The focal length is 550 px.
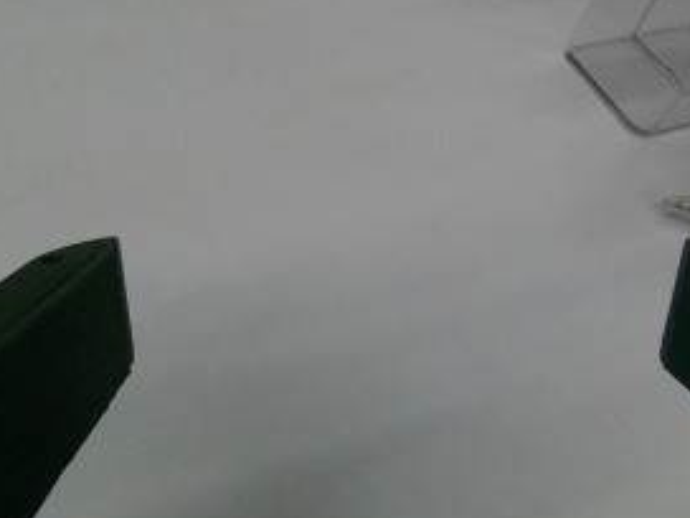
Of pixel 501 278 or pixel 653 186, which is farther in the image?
pixel 653 186

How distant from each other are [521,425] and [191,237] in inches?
4.57

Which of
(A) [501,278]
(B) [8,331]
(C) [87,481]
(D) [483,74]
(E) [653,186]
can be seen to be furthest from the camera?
(D) [483,74]

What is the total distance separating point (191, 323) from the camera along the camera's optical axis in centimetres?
16.4

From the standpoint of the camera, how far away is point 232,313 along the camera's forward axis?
167 mm

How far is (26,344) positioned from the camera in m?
0.067

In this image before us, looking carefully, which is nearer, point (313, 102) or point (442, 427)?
point (442, 427)

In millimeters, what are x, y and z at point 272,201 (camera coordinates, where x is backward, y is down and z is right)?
(-190, -20, -25)

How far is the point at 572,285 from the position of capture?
182mm

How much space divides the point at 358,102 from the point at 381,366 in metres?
0.111

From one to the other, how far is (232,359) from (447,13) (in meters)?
0.194

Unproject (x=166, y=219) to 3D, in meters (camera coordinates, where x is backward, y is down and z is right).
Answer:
(-0.182, -0.013, -0.059)

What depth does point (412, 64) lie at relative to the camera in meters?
0.237

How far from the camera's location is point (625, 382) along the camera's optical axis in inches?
6.50

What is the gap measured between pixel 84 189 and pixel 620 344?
18.2 cm

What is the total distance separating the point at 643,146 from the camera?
0.731ft

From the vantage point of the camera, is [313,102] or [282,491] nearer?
[282,491]

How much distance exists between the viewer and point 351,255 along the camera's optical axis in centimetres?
18.2

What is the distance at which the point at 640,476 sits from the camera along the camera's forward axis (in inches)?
5.92

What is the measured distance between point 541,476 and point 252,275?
0.102 meters

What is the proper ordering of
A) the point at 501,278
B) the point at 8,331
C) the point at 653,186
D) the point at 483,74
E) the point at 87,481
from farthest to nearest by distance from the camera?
the point at 483,74
the point at 653,186
the point at 501,278
the point at 87,481
the point at 8,331

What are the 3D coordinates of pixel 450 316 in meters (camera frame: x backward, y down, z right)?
(-0.173, 0.018, 0.033)

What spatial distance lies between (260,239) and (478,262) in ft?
0.239
